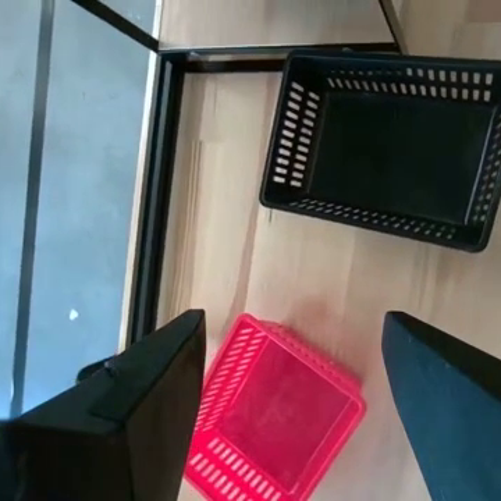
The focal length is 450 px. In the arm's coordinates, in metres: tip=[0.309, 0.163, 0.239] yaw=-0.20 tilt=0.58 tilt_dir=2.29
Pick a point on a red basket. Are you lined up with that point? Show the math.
Red basket: at (273, 426)
Spot straight below the gripper: (436, 277)
Offset right in the image ≈ -0.137 m
Offset up in the image ≈ -0.136 m
Image right, in the arm's axes = (cos(yaw), sin(yaw)) = (cos(-0.20), sin(-0.20)) = (0.980, -0.199)
Image up, in the arm's axes = (-sin(yaw), cos(yaw)) = (0.199, 0.980)
Move = offset right × image right + offset up × image up = -0.137 × (0.980, -0.199) + (-0.136) × (0.199, 0.980) = (-0.161, -0.106) m
Goal = tip + move = (0.309, 0.163) + (-0.161, -0.106) = (0.148, 0.057) m
Length of the move = √((-0.161)² + (-0.106)²) = 0.193 m
Lined up (within 0.02 m)? 0.193 ≥ 0.02, so no
